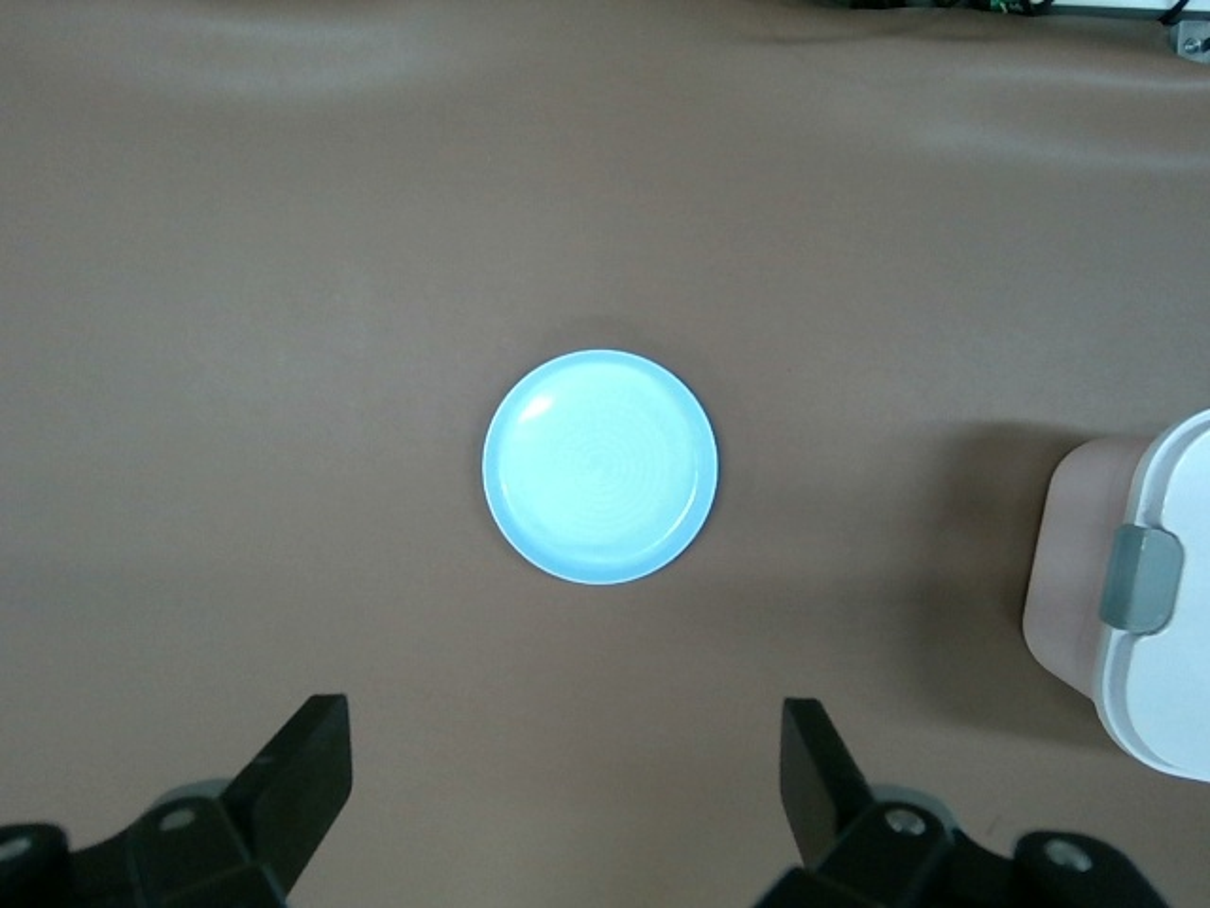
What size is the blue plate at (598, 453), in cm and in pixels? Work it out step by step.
Physical span ~ 18.6 cm
Edge pixels: (483, 467), (717, 467)
Span in pixels = 717 - 483 = 234 px
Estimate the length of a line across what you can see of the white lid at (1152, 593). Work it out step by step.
Physical span ~ 20.3 cm
Edge pixels: (1152, 445), (1152, 765)
Span in pixels = 765 - 445 = 320 px
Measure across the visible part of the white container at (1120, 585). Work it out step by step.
Physical span ~ 21.1 cm
Edge pixels: (1116, 439), (1116, 740)
Span in pixels = 740 - 439 = 301 px
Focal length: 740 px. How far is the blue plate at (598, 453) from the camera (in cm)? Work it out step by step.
Depth = focal length * physical span / span in pixels = 740 * 18.6 / 234 = 58.8 cm
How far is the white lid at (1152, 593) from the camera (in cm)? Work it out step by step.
Depth = focal length * physical span / span in pixels = 740 * 20.3 / 320 = 46.9 cm
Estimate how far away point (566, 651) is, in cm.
60.6
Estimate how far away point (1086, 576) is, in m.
0.510
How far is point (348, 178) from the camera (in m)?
0.588
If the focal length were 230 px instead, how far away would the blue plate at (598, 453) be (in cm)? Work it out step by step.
Depth = focal length * physical span / span in pixels = 230 * 18.6 / 234 = 18.3 cm
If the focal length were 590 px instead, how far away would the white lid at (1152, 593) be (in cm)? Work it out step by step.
Depth = focal length * physical span / span in pixels = 590 * 20.3 / 320 = 37.4 cm
